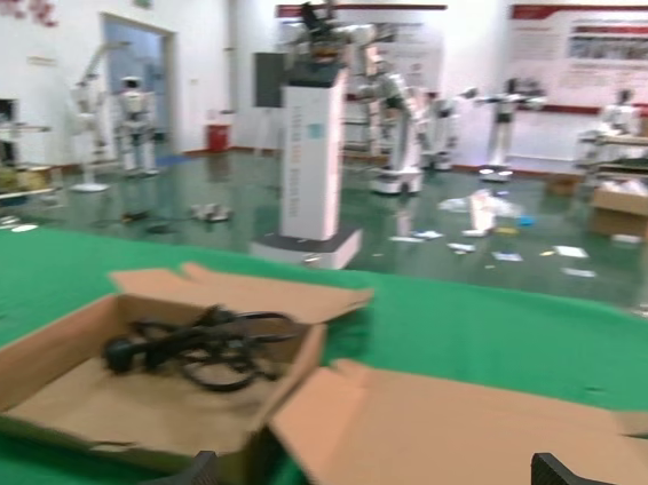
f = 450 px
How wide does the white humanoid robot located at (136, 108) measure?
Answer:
0.439m
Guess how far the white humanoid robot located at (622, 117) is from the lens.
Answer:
5.663m
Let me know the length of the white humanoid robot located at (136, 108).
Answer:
1.150m
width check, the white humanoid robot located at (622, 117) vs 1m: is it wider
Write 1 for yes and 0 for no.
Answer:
0
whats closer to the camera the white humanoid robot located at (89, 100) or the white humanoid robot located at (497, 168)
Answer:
The white humanoid robot located at (89, 100)
